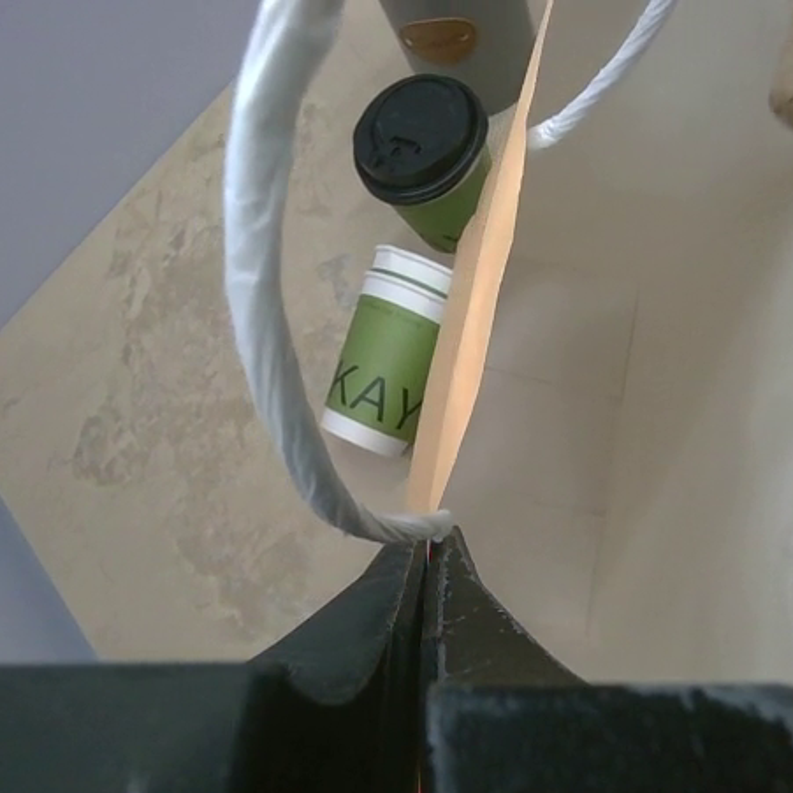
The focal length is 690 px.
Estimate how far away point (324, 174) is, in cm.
59.8
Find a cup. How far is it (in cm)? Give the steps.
Position in the image: (373, 405)
Edge pixels: (361, 446), (422, 256)
Span in pixels = √((422 - 361)² + (446 - 256)²) = 200 px
Actual span ≈ 13.3 cm
Distance = focal length · actual span / span in pixels = 690 · 13.3 / 200 = 45.9 cm
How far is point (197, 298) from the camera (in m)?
0.602
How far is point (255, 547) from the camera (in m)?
0.520
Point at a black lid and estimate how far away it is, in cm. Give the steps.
Position in the image: (419, 136)
Edge pixels: (368, 189), (469, 88)
Span in pixels = √((469 - 368)² + (189 - 88)²) = 143 px
Actual span ≈ 8.9 cm
Distance = focal length · actual span / span in pixels = 690 · 8.9 / 143 = 42.9 cm
